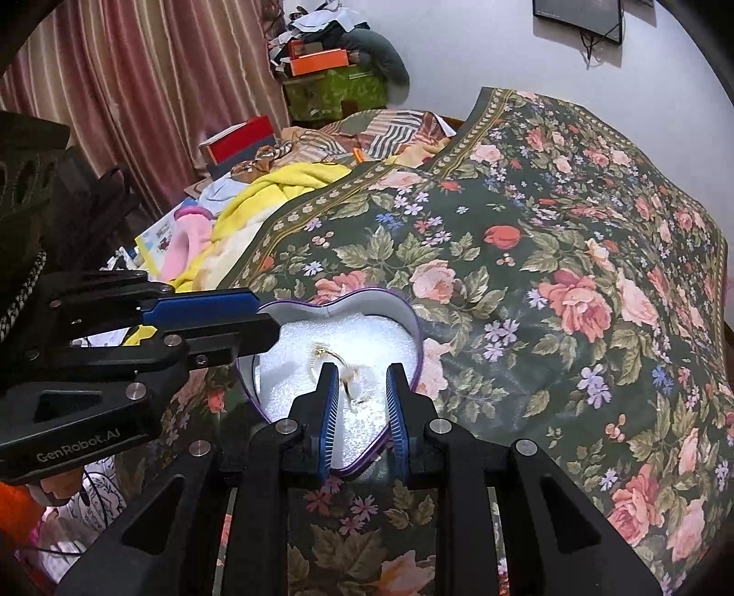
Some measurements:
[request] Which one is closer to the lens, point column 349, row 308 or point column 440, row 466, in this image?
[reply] Point column 440, row 466
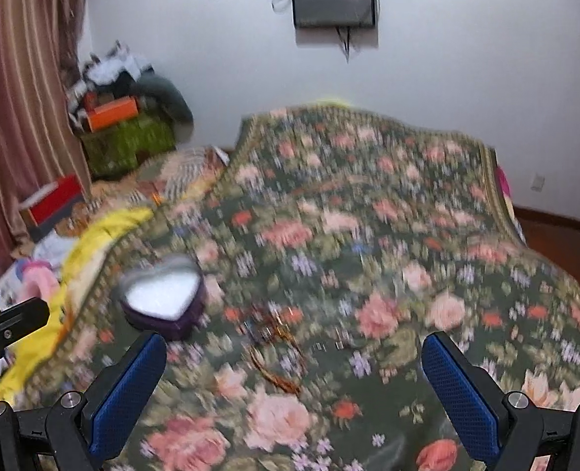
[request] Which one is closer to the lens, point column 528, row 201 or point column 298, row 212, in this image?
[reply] Point column 298, row 212
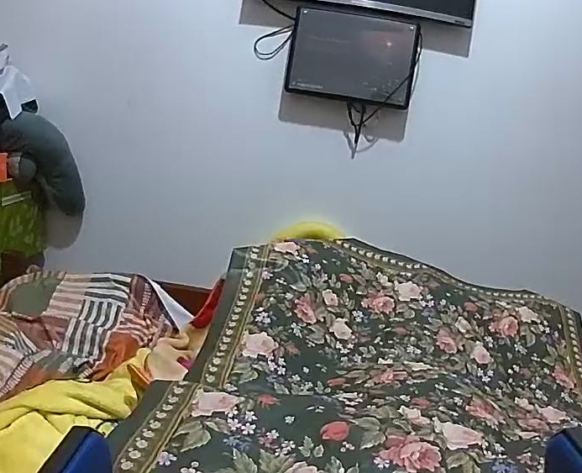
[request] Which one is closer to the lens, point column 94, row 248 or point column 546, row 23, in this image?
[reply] Point column 546, row 23
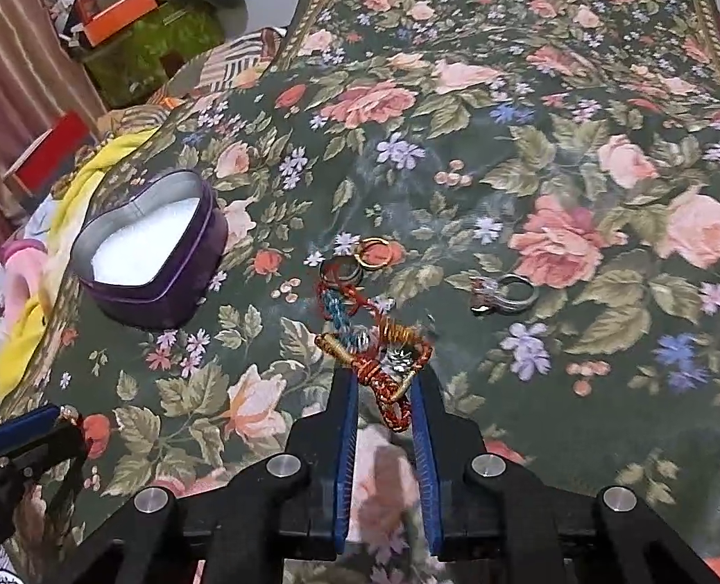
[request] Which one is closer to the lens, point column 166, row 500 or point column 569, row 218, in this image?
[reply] Point column 166, row 500
